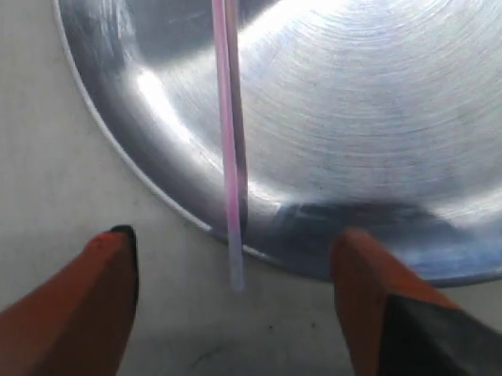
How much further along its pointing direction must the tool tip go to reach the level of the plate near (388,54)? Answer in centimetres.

7.5 cm

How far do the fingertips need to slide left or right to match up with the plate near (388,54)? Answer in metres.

right by 0.057 m

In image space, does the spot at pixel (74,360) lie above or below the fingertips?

below

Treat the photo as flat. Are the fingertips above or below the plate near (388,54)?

below

